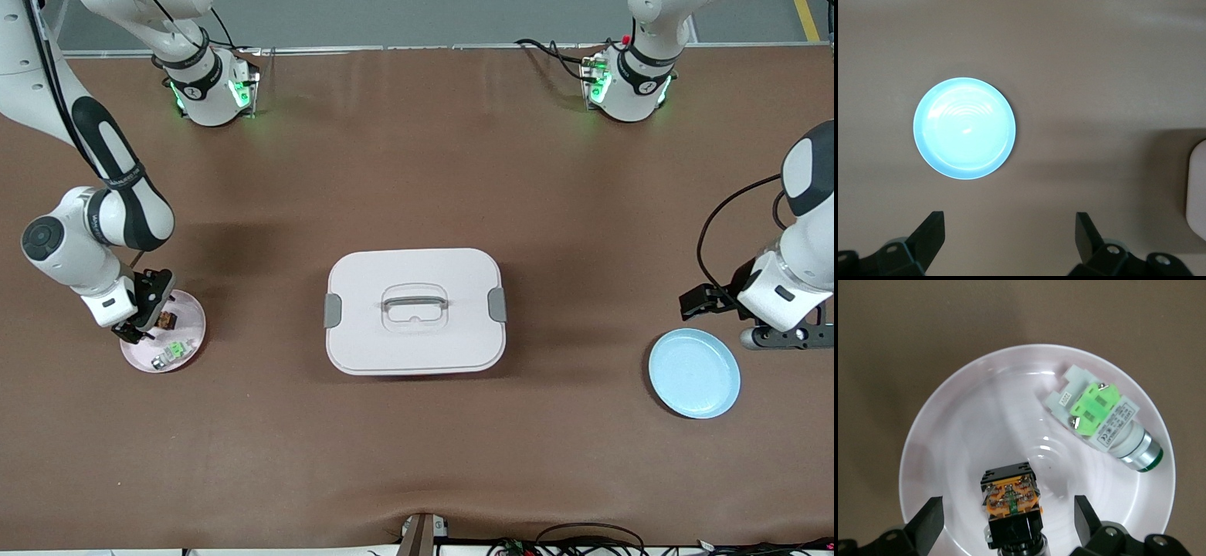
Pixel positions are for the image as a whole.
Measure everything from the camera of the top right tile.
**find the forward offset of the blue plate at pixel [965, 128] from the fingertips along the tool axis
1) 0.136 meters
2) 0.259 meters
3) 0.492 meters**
2

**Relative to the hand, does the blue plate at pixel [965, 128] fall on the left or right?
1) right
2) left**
2

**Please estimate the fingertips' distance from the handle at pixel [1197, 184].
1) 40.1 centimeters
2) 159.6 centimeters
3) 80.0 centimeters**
1

